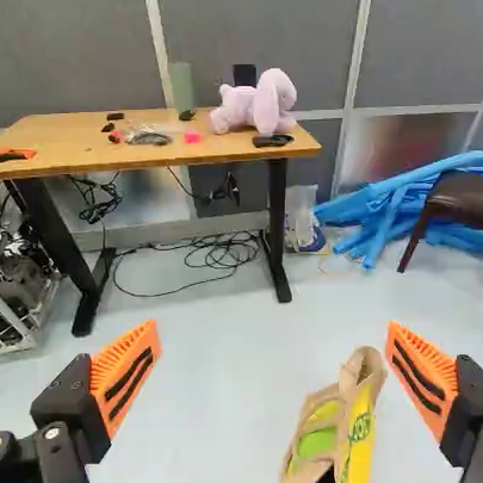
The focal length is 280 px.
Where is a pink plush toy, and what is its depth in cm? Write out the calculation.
Location: (272, 101)
Opposite edges: (221, 102), (295, 102)
Apparent size = 295 - 221 = 74 px
Real size ≈ 23.5 cm
Distance from the camera = focal length · real size / apparent size = 280 · 23.5 / 74 = 88.9 cm
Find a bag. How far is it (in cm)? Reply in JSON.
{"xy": [355, 429], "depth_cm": 71.3}
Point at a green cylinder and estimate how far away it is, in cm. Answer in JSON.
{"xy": [184, 87], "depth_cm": 99.9}
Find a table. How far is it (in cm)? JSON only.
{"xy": [60, 149], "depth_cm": 80.2}
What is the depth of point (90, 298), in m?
1.262
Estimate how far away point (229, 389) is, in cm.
101.6
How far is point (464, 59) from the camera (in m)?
1.380
